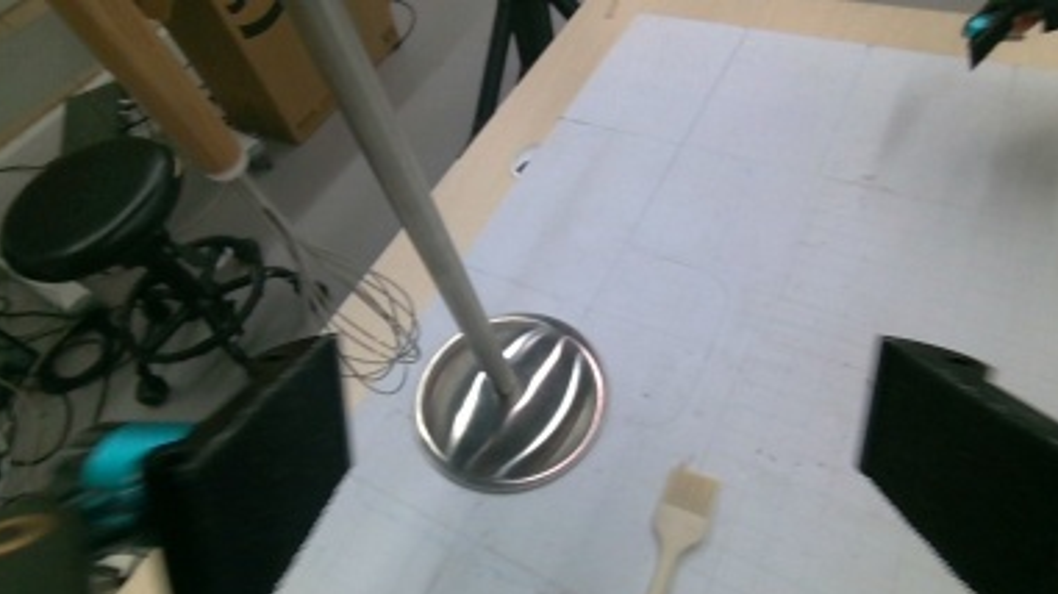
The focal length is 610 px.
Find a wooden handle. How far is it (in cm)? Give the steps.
Pixel: (156, 79)
Opposite edges: (135, 96), (176, 60)
Size in pixels = sqrt((176 - 135)**2 + (96 - 60)**2) = 55 px
Physical size ~ 1.7 cm
Depth = focal length * physical size / size in pixels = 610 * 1.7 / 55 = 18.9 cm
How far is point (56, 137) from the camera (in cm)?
191.6
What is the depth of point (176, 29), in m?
1.49
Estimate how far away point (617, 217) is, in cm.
53.4
